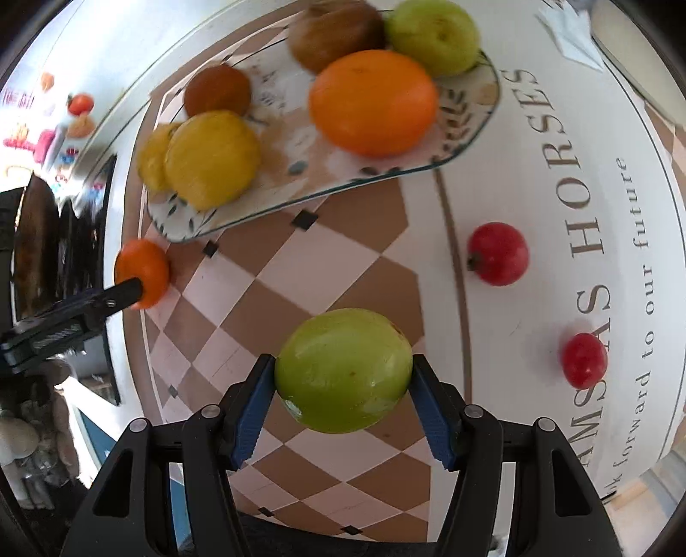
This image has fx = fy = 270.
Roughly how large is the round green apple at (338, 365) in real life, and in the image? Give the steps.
Actual span: about 4.7 cm
Opposite edges: (300, 325), (385, 414)
Span in the image = sqrt((385 - 300)^2 + (414 - 325)^2) = 123 px
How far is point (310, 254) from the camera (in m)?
0.16
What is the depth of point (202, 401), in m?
0.19
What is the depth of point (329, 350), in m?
0.09
